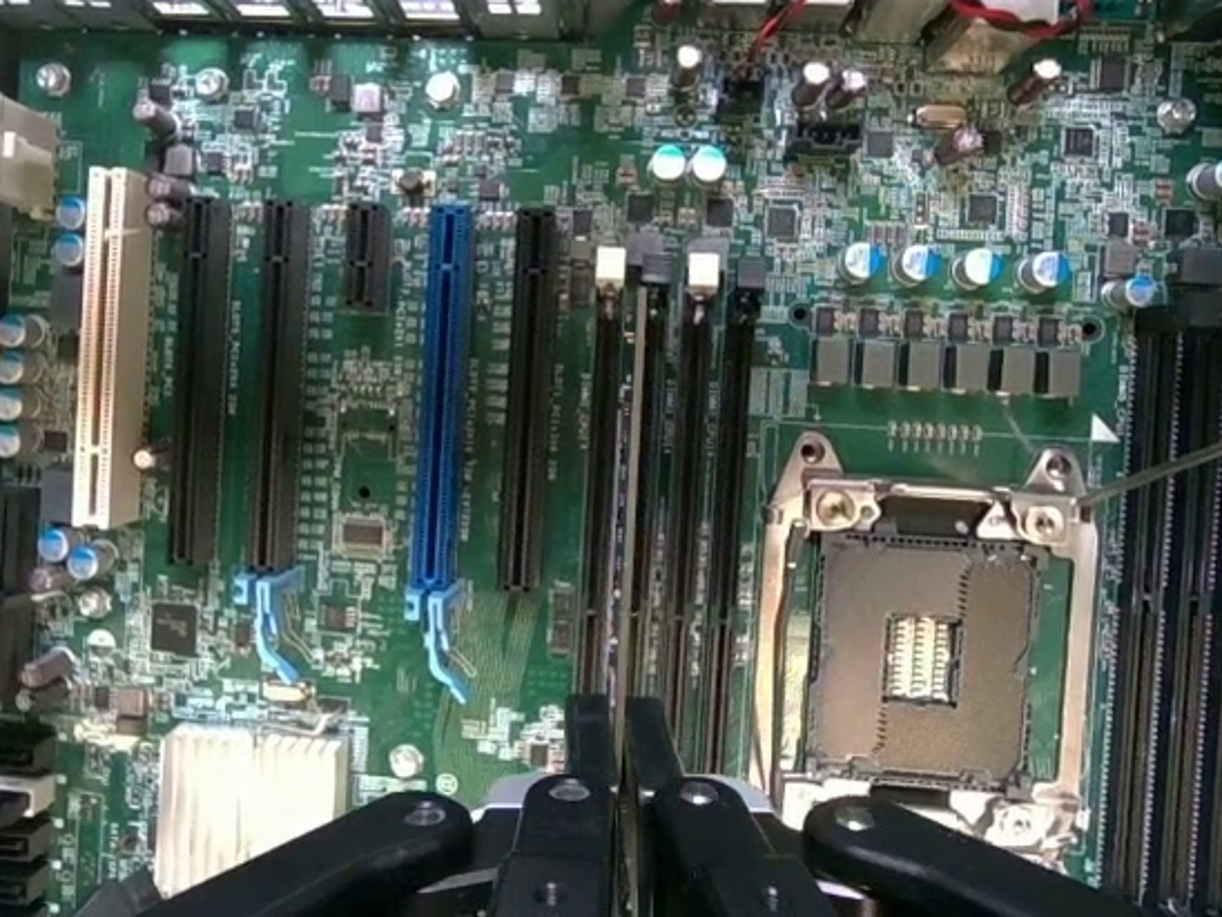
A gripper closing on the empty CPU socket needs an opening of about 5 centimeters.
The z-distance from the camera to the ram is 21 centimeters.
